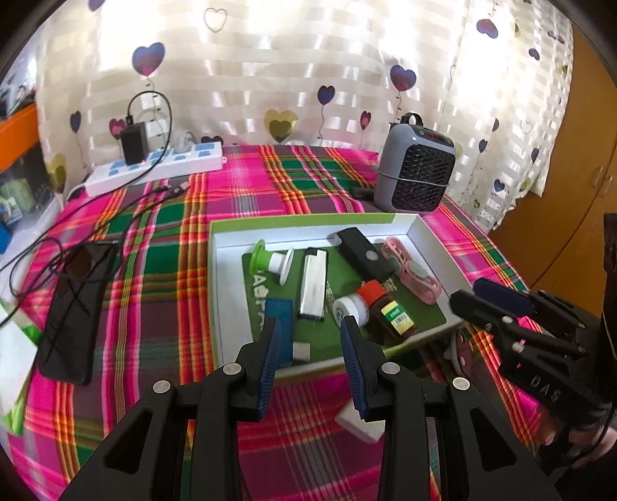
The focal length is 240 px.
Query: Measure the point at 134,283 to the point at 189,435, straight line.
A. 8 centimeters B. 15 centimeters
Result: B
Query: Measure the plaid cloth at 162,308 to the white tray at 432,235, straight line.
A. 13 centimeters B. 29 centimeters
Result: B
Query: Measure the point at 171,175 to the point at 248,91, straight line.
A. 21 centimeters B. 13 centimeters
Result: A
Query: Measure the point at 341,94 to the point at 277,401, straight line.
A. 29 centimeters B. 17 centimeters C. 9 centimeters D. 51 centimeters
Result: D
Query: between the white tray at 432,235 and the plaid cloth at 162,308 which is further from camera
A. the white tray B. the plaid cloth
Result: A
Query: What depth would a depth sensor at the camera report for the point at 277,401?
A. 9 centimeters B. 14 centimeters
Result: B
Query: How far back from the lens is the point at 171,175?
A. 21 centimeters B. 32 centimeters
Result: B
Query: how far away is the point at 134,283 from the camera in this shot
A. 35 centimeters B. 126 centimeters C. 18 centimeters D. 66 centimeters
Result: C
